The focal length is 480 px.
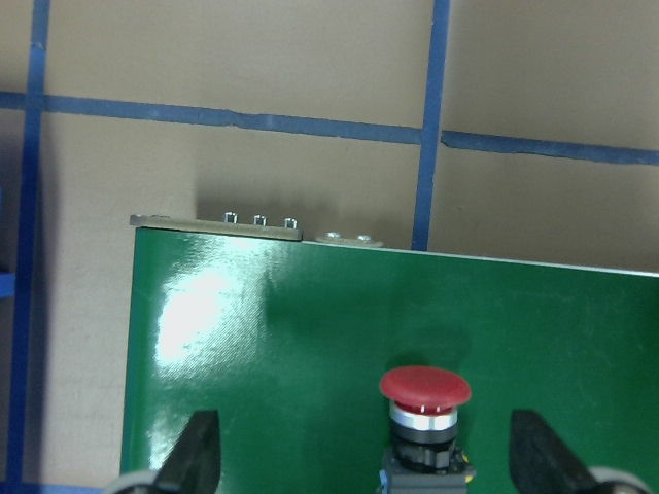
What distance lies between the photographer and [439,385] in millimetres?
219

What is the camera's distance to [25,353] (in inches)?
11.57

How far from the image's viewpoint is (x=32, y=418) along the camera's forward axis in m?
0.30

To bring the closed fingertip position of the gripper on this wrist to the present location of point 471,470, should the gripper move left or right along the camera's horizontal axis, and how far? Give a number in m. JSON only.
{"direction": "right", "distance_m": 0.052}

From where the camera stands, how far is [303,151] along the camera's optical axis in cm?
29.2

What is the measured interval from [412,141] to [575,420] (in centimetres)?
17.6

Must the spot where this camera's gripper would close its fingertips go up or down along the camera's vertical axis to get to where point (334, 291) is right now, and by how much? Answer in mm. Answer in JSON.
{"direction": "up", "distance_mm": 37}

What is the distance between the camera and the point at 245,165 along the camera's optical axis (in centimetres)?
29.1

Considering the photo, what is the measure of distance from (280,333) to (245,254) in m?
0.04

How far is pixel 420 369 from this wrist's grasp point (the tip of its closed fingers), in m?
0.07

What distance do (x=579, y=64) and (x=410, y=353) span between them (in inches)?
8.25

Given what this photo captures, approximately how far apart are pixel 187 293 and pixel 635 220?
272mm

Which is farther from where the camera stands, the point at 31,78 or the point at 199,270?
the point at 31,78

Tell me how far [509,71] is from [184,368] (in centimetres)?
25.2

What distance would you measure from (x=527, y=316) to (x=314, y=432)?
0.12 m

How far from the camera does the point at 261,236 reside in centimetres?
22.3

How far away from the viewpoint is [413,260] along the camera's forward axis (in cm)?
22.8

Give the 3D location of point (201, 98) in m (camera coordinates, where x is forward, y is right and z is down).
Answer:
(0.289, -0.079, -0.091)

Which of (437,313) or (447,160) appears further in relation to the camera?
(447,160)

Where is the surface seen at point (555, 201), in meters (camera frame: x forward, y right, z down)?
(0.297, 0.139, -0.030)

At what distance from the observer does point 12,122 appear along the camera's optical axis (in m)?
0.29

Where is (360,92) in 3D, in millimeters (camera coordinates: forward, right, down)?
(291, 17, -96)

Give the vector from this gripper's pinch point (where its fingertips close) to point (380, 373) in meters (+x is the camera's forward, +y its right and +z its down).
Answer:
(0.070, 0.011, 0.003)

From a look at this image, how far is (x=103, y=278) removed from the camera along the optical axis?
0.29 m

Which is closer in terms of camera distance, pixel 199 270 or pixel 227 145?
pixel 199 270
